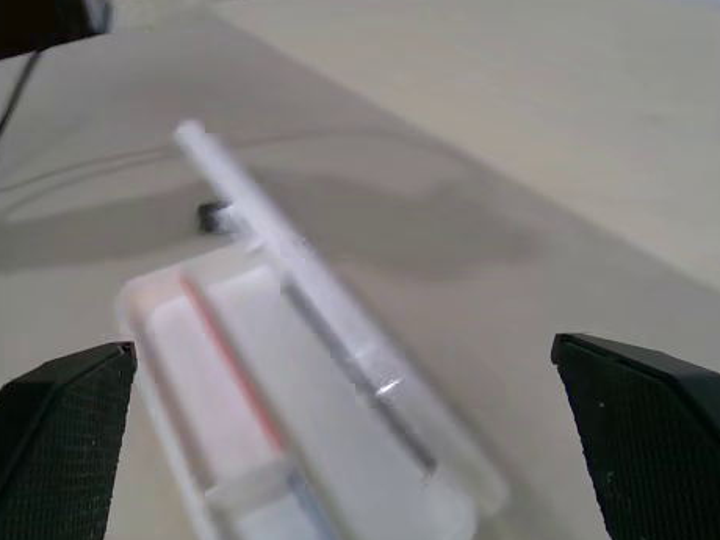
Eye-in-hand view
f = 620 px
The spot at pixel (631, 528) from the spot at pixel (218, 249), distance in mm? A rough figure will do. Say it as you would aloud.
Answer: two hundred sixty-nine millimetres
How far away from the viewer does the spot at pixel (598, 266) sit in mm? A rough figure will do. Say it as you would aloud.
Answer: three hundred twenty-three millimetres
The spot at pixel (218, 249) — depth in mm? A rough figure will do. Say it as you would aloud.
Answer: three hundred twenty-three millimetres
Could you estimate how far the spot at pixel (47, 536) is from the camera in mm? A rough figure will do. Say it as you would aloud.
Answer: sixty-three millimetres
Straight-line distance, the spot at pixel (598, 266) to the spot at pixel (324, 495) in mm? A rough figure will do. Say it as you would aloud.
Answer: one hundred eighty-seven millimetres
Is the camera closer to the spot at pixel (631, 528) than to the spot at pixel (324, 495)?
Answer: yes
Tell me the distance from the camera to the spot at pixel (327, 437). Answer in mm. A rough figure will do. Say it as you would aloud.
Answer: two hundred forty-one millimetres
